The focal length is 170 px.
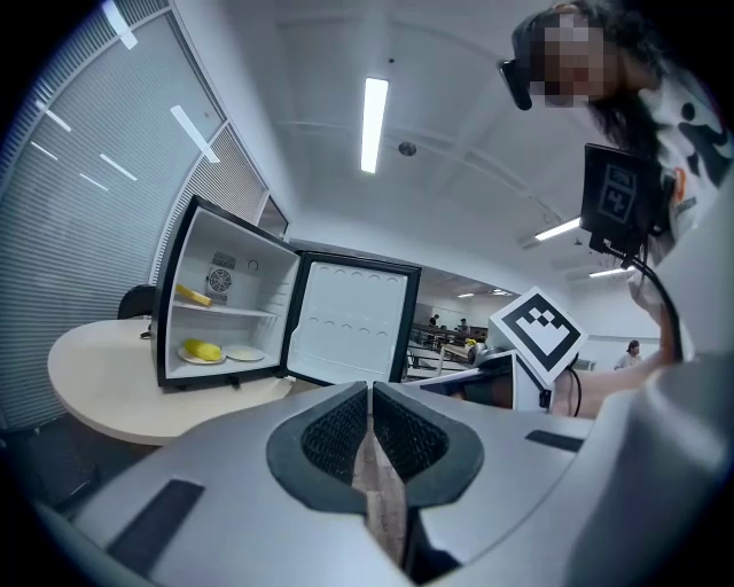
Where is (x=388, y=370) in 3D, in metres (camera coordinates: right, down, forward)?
(0.061, 0.236, 0.511)

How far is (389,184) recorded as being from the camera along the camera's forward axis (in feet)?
10.014

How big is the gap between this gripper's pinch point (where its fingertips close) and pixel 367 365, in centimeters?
44.7

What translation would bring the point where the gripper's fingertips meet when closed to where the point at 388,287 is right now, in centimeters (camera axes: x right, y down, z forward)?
(5.5, -7.9, 44.5)

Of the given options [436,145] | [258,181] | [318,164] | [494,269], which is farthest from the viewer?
[494,269]

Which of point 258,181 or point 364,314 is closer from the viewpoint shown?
point 364,314

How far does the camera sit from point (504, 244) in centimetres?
318.2

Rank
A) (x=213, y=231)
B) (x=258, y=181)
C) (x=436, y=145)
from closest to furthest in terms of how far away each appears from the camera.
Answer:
(x=213, y=231), (x=258, y=181), (x=436, y=145)

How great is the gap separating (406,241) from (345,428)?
3236 mm

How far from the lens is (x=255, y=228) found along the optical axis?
1.423 ft

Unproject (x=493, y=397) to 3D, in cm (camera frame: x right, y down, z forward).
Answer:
(9.4, 7.7, 10.2)

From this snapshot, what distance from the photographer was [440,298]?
4.315m

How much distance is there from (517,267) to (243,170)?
5.133m

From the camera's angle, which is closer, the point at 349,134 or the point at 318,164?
the point at 349,134

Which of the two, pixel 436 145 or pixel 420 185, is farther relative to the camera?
pixel 420 185

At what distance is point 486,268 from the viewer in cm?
316.6

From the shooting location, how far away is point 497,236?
10.417ft

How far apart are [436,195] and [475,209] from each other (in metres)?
0.911

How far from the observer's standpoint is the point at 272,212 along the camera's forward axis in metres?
2.411

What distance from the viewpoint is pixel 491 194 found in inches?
102.61

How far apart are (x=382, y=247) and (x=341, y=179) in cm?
162.5

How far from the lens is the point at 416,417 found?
6.6 cm

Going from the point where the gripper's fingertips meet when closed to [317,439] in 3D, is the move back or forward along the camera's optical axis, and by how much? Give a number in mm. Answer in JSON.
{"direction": "back", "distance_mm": 50}

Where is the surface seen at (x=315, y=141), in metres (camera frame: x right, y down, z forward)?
(-0.857, -2.512, 2.214)

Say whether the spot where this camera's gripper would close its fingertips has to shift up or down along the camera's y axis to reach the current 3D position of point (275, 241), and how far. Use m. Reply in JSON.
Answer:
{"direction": "up", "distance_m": 0.228}

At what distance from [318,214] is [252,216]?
139.5 cm

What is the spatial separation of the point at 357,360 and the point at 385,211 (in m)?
3.095
